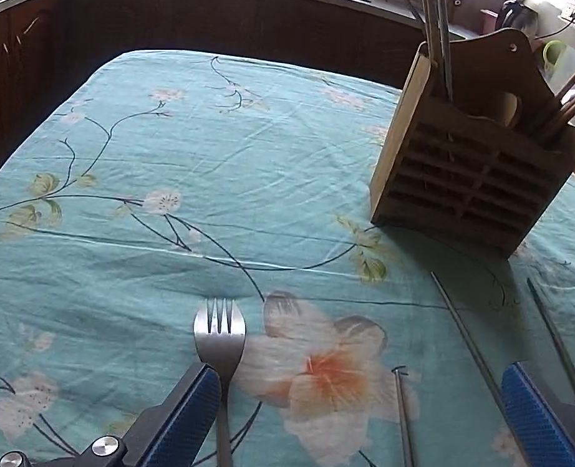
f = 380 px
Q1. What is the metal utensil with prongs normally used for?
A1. Picking up and eating food

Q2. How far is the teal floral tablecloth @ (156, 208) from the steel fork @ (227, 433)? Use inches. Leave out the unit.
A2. 7.3

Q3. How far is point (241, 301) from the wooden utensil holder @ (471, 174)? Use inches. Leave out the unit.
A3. 8.2

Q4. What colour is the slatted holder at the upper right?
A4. Brown

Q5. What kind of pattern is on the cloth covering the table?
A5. Flowers, leaves and thin branches

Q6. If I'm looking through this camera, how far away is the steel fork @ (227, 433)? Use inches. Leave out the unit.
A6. 7.8

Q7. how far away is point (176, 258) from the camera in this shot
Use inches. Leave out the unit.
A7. 11.2

